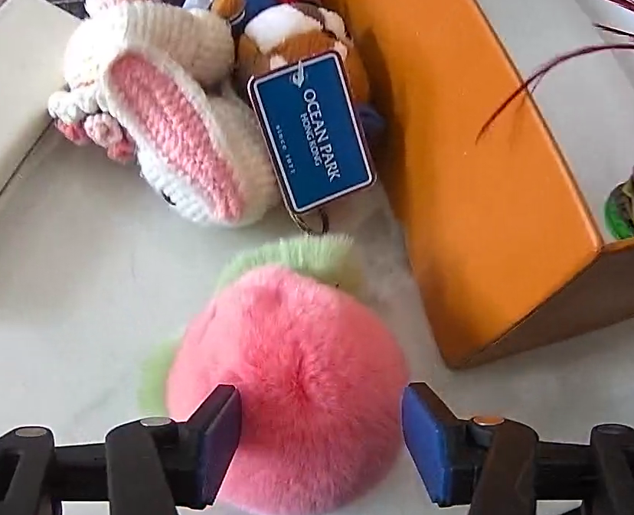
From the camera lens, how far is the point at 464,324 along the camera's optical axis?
214 millimetres

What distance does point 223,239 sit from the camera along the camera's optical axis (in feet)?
0.83

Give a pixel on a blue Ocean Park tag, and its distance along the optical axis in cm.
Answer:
[312, 130], 22.4 cm

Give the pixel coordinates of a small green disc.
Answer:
[620,215]

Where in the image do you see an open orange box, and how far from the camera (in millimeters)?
[468, 131], 189 millimeters

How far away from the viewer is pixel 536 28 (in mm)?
353

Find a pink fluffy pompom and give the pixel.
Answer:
(292, 386)

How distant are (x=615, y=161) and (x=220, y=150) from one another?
24.1cm

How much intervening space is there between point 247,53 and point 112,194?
0.295 ft

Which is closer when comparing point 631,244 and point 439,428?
point 439,428

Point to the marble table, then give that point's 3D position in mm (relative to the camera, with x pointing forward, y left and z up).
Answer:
(17, 302), at (225, 131, -19)

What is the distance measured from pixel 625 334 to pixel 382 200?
0.14m

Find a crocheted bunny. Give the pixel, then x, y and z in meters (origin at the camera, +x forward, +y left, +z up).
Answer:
(170, 118), at (0.202, 0.054, 0.051)

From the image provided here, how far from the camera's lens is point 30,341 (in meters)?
0.22

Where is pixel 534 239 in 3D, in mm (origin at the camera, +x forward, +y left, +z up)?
(162, -65, 6)

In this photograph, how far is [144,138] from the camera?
0.20m

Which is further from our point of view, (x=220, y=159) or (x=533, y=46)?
(x=533, y=46)

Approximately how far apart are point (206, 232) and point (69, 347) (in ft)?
0.26

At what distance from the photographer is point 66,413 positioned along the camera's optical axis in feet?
0.69

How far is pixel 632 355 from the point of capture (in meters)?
0.26

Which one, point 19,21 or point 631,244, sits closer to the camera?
point 631,244

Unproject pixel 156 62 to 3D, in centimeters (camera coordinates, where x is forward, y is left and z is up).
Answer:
(19.3, 5.8, 7.1)

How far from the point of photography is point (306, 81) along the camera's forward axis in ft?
0.70
